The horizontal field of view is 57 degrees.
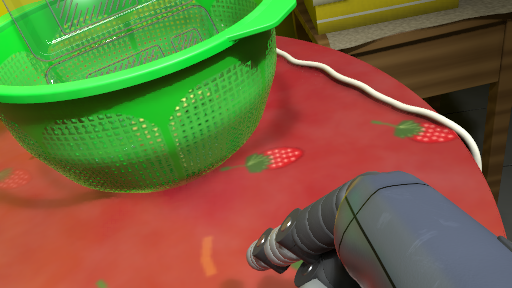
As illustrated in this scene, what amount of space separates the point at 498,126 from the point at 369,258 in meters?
1.031

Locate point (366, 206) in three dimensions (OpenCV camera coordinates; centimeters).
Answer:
(2.9, 1.6, 12.4)

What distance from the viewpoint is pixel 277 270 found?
20.0 cm

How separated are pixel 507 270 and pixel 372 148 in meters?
0.255

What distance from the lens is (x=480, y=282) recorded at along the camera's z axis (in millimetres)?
84

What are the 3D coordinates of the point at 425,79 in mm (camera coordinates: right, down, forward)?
(334, -127, 932)

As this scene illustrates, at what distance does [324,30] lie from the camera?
2.984 feet

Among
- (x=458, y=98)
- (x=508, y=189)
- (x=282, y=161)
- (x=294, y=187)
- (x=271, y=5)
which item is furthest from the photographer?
(x=458, y=98)

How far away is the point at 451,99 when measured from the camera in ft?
5.389

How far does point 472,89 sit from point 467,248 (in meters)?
1.743

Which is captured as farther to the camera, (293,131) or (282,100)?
(282,100)

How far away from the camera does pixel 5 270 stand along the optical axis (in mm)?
307

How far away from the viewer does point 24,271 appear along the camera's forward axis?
0.303m

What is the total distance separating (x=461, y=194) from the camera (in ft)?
0.943

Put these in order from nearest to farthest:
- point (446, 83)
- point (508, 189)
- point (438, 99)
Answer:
point (446, 83)
point (508, 189)
point (438, 99)

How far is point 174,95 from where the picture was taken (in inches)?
10.20

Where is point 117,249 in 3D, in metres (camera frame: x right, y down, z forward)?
(-0.089, 0.068, 0.303)

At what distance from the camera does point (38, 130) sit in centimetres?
27.0

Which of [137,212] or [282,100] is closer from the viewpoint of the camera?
[137,212]

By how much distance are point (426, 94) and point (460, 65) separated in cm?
8.3

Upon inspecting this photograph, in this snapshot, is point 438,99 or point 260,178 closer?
point 260,178

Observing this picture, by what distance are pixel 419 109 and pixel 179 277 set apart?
0.699 feet
